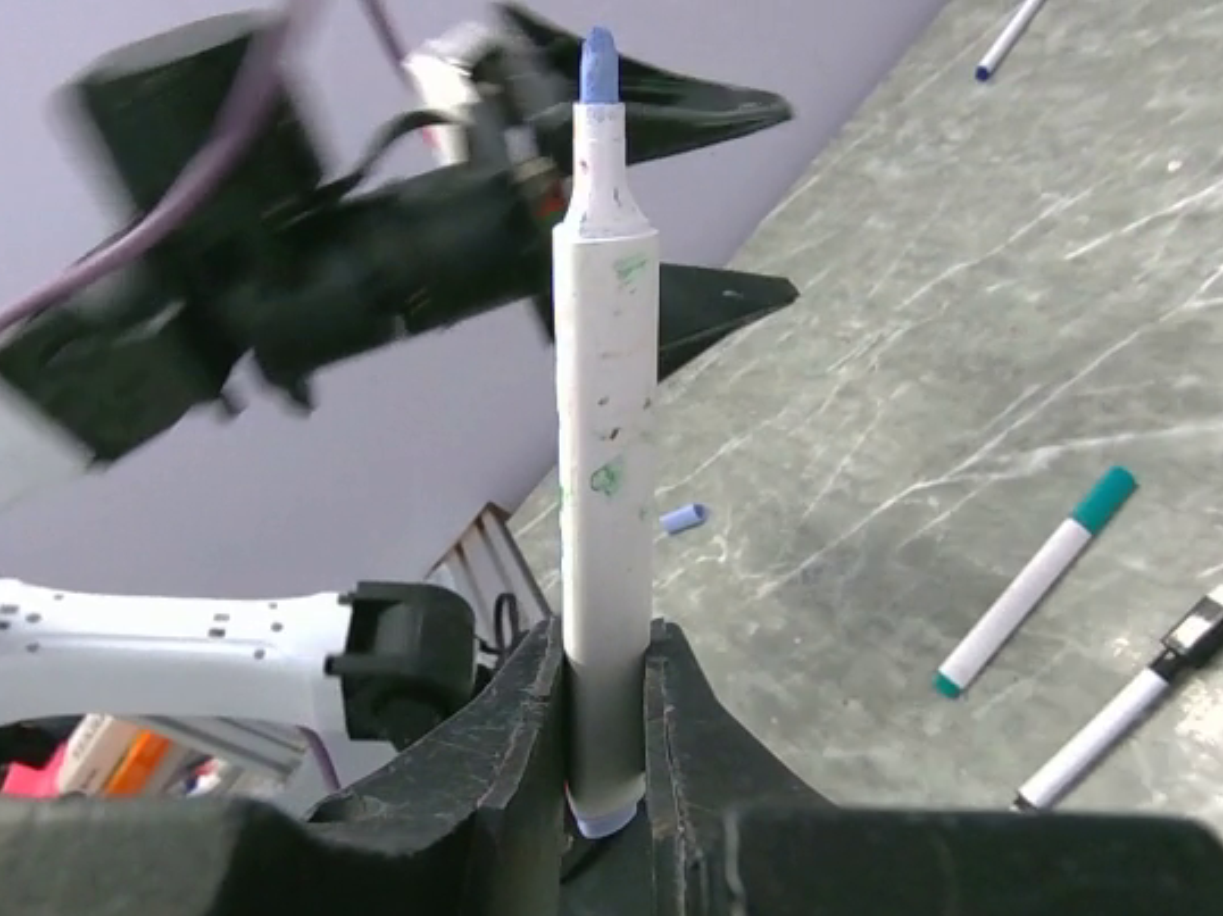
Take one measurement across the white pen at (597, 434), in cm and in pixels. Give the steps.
Physical size ~ 1.1 cm
Endpoints: (560, 434), (649, 434)
Size in the image = 649 - 560 = 89 px
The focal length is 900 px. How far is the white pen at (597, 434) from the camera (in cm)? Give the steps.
Depth = focal length * physical size / size in the image = 900 * 1.1 / 89 = 11.1 cm
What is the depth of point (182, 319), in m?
0.31
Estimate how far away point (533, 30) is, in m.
0.32
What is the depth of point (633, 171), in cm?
72.0
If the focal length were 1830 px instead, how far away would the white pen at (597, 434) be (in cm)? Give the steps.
Depth = focal length * physical size / size in the image = 1830 * 1.1 / 89 = 22.6 cm
